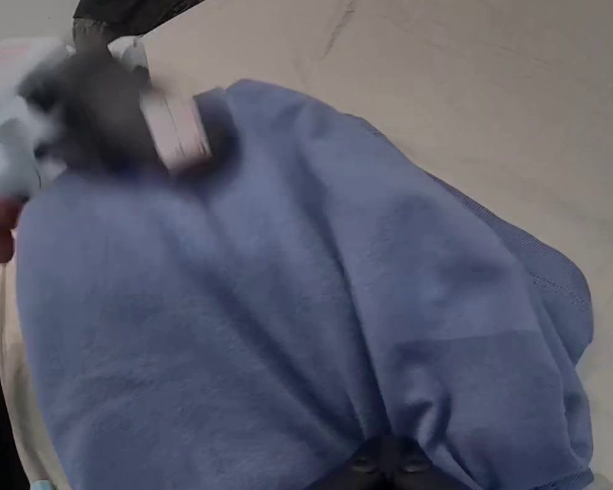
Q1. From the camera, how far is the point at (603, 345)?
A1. 98 mm

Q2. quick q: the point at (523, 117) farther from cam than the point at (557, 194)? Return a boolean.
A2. true

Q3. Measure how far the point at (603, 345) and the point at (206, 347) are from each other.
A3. 170 mm

